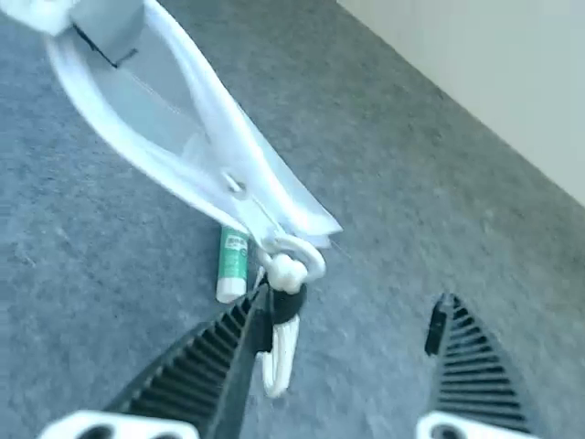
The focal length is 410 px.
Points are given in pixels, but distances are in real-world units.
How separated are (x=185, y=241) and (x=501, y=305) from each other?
0.824ft

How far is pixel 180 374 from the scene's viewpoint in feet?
0.291

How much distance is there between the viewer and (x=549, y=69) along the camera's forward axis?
37.0 cm

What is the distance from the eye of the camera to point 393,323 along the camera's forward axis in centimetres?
30.3

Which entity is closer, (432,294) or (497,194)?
(432,294)

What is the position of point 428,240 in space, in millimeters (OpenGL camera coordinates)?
(105, -17, -347)

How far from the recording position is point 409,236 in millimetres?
345

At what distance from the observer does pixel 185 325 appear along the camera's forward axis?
271mm

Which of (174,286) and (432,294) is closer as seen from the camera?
(174,286)

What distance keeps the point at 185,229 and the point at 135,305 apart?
0.212 ft

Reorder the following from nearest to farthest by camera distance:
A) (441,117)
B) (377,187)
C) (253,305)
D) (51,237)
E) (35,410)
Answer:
(253,305) → (35,410) → (51,237) → (377,187) → (441,117)

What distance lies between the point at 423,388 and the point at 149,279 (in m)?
0.201

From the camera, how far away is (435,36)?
1.416 ft

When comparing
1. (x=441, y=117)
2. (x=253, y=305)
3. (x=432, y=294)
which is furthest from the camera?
(x=441, y=117)

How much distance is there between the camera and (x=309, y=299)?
11.75 inches

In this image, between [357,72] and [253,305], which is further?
[357,72]

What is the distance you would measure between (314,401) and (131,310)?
0.132 meters

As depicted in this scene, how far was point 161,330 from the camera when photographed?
266mm

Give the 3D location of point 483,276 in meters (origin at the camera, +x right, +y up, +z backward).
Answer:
(0.147, -0.047, -0.340)

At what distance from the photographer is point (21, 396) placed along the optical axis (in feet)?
0.762

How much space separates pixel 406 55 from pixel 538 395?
35.9cm

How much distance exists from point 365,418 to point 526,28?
35.1cm

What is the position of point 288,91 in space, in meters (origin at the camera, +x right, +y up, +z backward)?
(-0.015, 0.124, -0.401)
